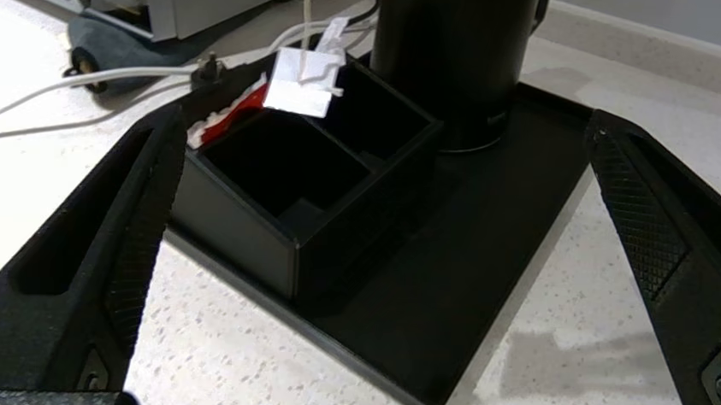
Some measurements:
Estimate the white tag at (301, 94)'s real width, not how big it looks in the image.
4.3 centimeters

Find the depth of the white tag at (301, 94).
36.0 centimeters

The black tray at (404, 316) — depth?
32.4 centimeters

